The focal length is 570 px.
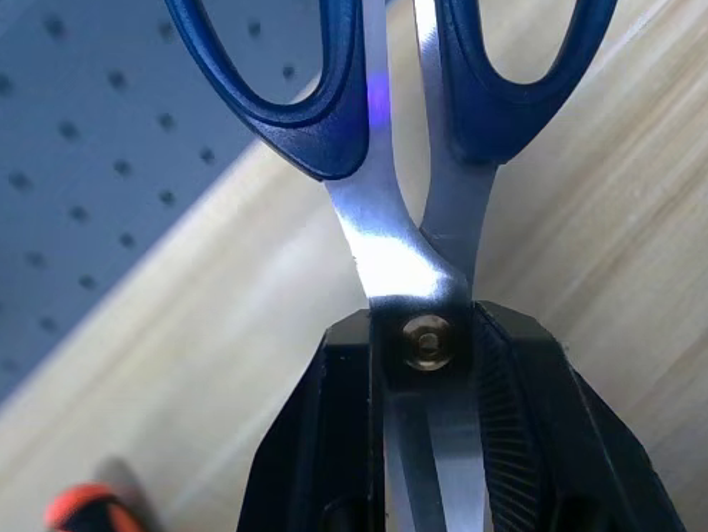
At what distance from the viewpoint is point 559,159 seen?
0.169 m

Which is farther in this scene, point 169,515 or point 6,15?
point 169,515

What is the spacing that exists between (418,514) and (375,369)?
0.037 meters

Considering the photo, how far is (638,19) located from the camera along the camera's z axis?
0.175 metres

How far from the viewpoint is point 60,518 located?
0.643ft

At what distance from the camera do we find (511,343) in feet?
0.258

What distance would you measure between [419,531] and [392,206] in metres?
0.060

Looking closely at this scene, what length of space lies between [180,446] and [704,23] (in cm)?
21.7

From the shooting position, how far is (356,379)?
7.5 cm

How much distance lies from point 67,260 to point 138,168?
0.160 feet

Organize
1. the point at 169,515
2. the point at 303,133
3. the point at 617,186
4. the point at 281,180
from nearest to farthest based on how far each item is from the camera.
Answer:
the point at 303,133 < the point at 617,186 < the point at 169,515 < the point at 281,180

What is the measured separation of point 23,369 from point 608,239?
0.242 meters

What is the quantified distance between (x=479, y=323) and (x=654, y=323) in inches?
3.00

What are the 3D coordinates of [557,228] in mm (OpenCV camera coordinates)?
(59, -11, 161)

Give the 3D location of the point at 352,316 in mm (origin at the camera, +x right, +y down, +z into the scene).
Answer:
(0, 9, 97)

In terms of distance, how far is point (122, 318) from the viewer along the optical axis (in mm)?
226

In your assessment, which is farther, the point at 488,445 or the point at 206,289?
the point at 206,289

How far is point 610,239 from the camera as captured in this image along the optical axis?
0.153 m

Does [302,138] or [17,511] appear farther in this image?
[17,511]

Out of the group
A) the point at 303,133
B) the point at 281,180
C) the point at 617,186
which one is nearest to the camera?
the point at 303,133

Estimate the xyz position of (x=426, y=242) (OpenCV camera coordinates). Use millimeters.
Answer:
(12, -4, 92)

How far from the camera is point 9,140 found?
0.183 metres

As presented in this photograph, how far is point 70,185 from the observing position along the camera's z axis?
0.205 m
